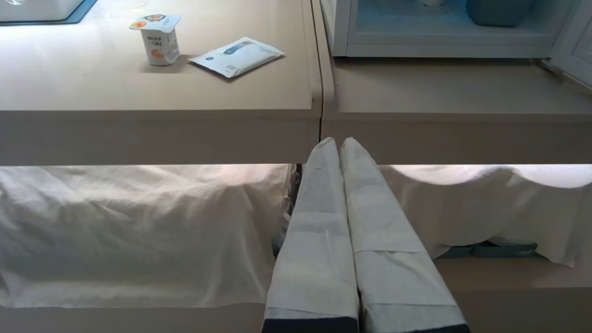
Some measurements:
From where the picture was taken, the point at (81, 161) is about 558 mm away.
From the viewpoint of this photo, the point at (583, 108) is 524 mm away.
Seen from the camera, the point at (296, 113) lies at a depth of 509 mm.
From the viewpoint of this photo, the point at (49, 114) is 502 mm away.
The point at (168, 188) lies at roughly 820 mm from the camera.
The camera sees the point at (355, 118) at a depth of 513 mm.
